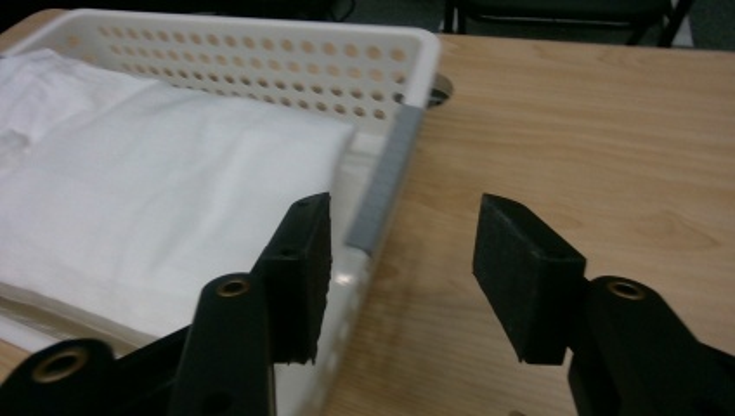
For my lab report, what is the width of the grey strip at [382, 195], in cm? A grasp on the grey strip at [382, 195] requires a jaw opening of about 1.1 centimetres.
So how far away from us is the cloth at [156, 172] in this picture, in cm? In this image, the depth of the cloth at [156, 172] is roughly 19.3 centimetres.
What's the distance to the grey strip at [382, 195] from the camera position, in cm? The z-distance from the camera to the grey strip at [382, 195] is 14.9 centimetres.
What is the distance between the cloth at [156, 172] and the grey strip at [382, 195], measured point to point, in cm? A string stretched from the cloth at [156, 172] to the grey strip at [382, 195] would measure 12.3 centimetres.
